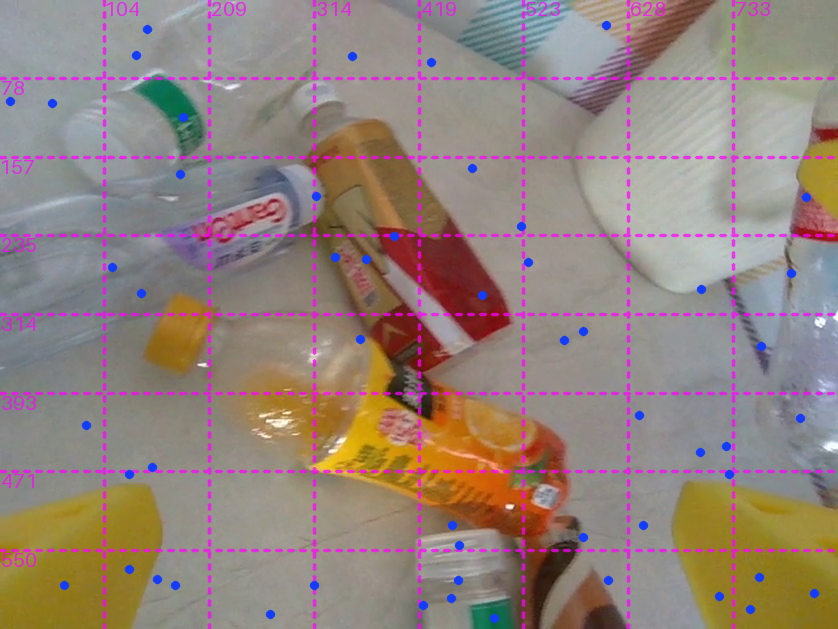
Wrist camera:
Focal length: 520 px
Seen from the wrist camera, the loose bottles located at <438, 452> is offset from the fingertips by 1.2 cm to the right.
